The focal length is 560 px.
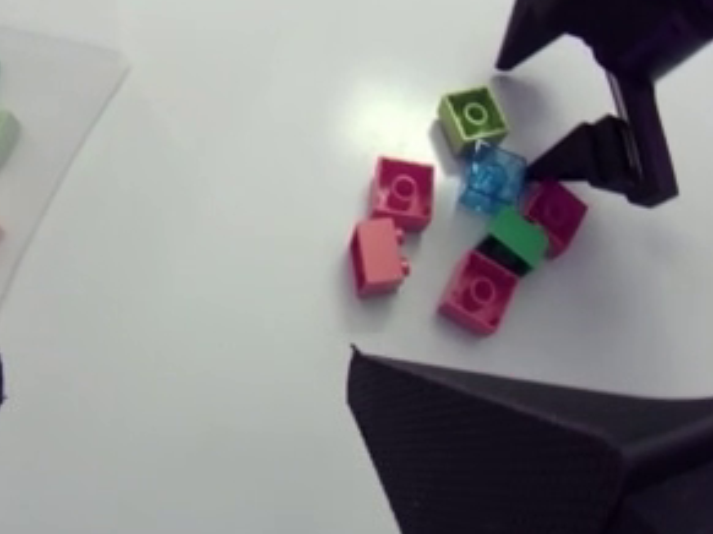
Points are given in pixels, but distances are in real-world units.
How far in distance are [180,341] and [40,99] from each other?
0.15 m

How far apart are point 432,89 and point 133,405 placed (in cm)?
25.6

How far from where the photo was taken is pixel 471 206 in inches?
12.32

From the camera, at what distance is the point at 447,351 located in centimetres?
29.4

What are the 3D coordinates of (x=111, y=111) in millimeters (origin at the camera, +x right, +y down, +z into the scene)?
(-149, -98, 311)

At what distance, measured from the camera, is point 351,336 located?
0.29 metres

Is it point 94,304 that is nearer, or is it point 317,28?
point 94,304

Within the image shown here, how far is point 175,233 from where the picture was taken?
0.29 meters

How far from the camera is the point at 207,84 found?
322mm

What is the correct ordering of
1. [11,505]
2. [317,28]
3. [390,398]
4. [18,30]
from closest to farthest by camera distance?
1. [390,398]
2. [18,30]
3. [11,505]
4. [317,28]

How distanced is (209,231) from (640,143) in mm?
230

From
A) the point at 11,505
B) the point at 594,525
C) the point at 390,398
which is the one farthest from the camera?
the point at 11,505

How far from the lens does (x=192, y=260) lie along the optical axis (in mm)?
290

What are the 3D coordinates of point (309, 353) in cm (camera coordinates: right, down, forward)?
(-2.3, 4.5, 28.5)

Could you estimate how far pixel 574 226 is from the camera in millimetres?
305

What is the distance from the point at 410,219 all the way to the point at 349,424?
0.359 ft

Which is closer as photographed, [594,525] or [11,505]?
[594,525]

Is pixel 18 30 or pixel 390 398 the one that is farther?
pixel 18 30

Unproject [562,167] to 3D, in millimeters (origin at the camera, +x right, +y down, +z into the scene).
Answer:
(112, -48, 278)

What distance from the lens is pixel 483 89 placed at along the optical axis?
31.7cm

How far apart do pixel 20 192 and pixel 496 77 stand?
30.0 cm

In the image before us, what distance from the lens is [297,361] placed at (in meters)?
0.28

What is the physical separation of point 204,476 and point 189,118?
20.6cm
